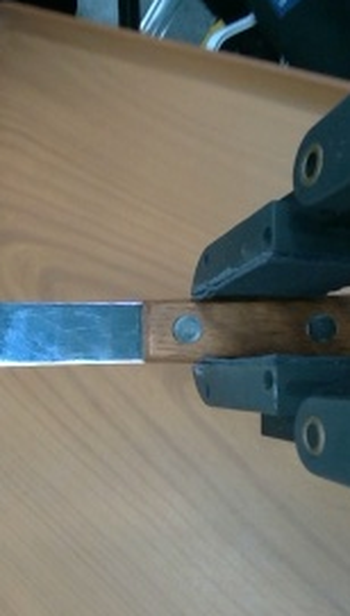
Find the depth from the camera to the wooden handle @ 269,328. Approximately 96 millimeters.
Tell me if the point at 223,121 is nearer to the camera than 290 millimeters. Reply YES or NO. YES.
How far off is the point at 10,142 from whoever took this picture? Around 299 millimeters.
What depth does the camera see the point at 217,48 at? It's roughly 343 millimeters from the lens.
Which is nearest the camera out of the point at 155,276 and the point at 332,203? Pretty sure it's the point at 332,203.
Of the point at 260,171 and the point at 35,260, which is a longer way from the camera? The point at 35,260 is farther.
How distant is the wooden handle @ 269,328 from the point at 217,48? 301 millimeters
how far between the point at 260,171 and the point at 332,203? I'd say 147 millimeters.
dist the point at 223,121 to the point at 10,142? Around 135 millimeters.
